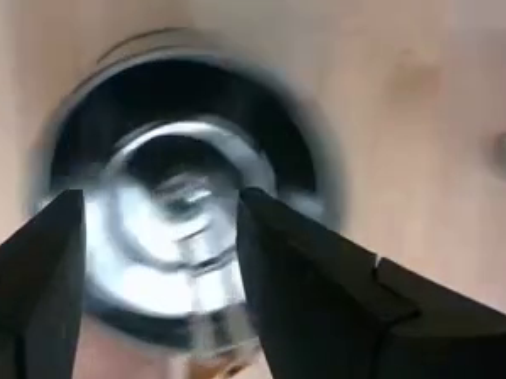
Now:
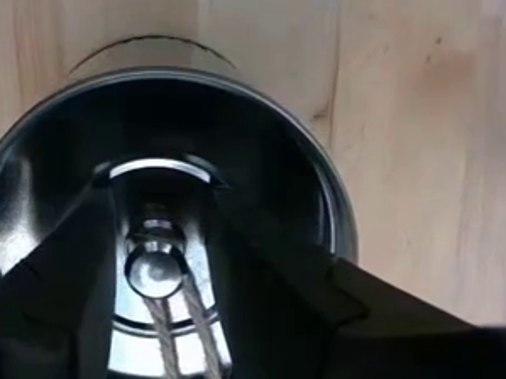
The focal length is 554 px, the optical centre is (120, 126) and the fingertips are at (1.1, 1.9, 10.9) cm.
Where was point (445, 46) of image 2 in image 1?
[412, 57]
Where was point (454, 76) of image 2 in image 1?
[420, 83]
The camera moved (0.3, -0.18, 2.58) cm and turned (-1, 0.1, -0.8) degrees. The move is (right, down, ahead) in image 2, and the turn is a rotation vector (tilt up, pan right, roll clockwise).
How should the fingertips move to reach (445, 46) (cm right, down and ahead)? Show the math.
Match in image 1: (412, 57)
Lens distortion: small
Without the rotation = (412, 57) rotated by (1, -0.1, 0.8) degrees = (412, 51)
Parallax in x = 412 − 445 = -33 px
Pixels from centre = 412 − 120 = 292 px
Depth = (focal length × move right − pixels from centre × move ahead) ÷ parallax = (554 × 0.3 − 292 × 2.58) ÷ (-33) = (166.2 − 753.36) ÷ (-33) = -587.16 ÷ (-33) = 17.8 cm
Right of the camera ≈ 10.6 cm
Down from the camera ≈ -2.6 cm
Offset = (right, down, depth) − fingertips = (10.6, -2.6, 17.8) − (1.1, 1.9, 10.9) = (9.5, -4.5, 6.9) cm
Between the fingers? no
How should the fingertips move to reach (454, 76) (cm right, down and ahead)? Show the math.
Match in image 1: (420, 83)
Lens distortion: small
Without the rotation = (420, 83) rotated by (1, -0.1, 0.8) degrees = (420, 77)
Parallax in x = 420 − 454 = -34 px
Pixels from centre = 420 − 120 = 300 px
Depth = (focal length × move right − pixels from centre × move ahead) ÷ parallax = (554 × 0.3 − 300 × 2.58) ÷ (-34) = (166.2 − 774) ÷ (-34) = -607.8 ÷ (-34) = 17.9 cm
Right of the camera = (x − centre x) × depth ÷ focal length = (454 − 120) × 17.9 ÷ 554 = 10.8 cm
Down from the camera = (y − centre y) × depth ÷ focal length = (76 − 126) × 17.9 ÷ 554 = -1.6 cm
Offset = (right, down, depth) − fingertips = (10.8, -1.6, 17.9) − (1.1, 1.9, 10.9) = (9.7, -3.5, 7.0) cm
Between the fingers? no
